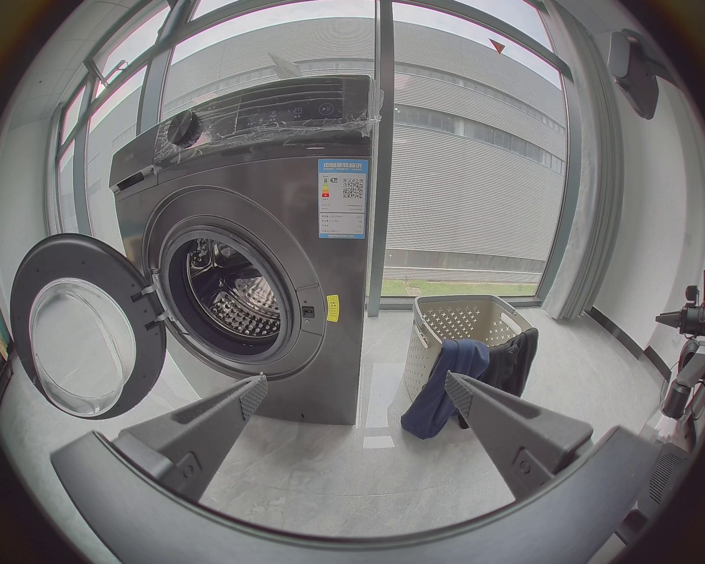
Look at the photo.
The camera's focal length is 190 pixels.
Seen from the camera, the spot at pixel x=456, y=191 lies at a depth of 94.1 cm.
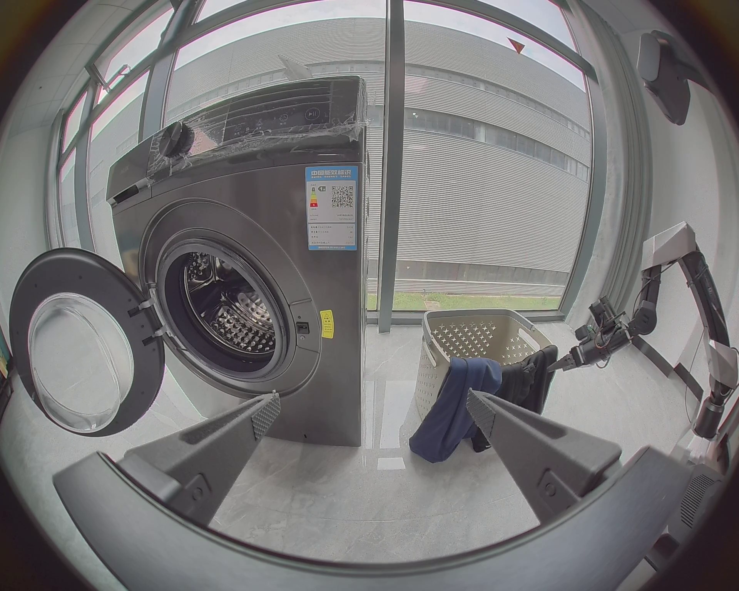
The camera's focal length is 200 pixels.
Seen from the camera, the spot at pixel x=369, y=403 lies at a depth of 68.7 cm.
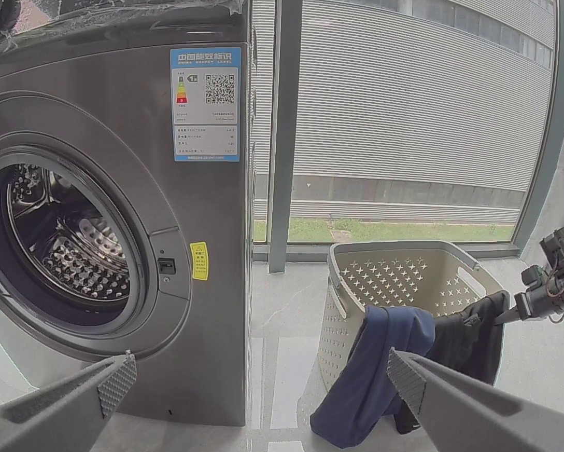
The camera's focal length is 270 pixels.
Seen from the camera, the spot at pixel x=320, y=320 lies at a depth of 87.6 cm.
